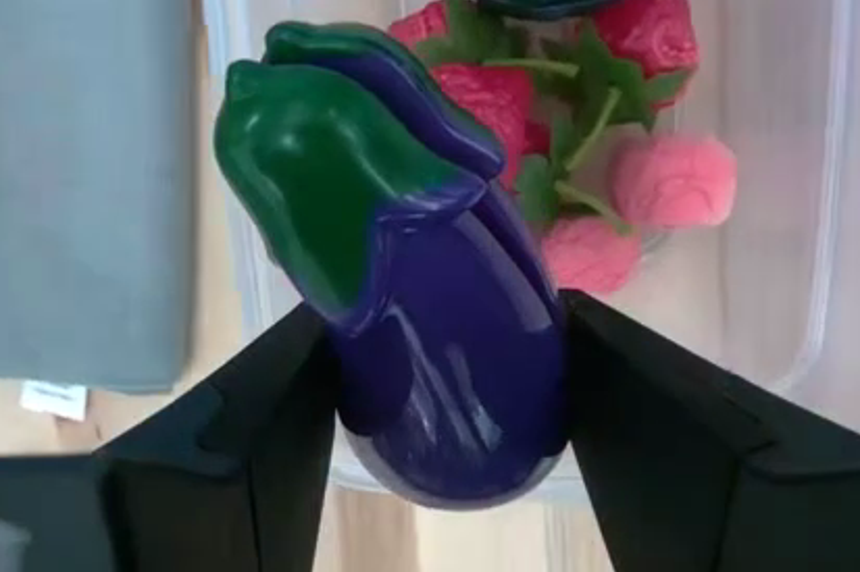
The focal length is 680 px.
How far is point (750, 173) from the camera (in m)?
0.190
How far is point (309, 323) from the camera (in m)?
0.093
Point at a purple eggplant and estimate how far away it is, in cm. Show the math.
Position in the image: (405, 271)
Edge pixels: (297, 23), (519, 493)
Size in pixels = sqrt((519 - 297)**2 + (493 - 23)**2) = 520 px
Real size ~ 6.7 cm
Distance from the camera = focal length * real size / size in pixels = 680 * 6.7 / 520 = 8.8 cm
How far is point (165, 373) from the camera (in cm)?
22.1
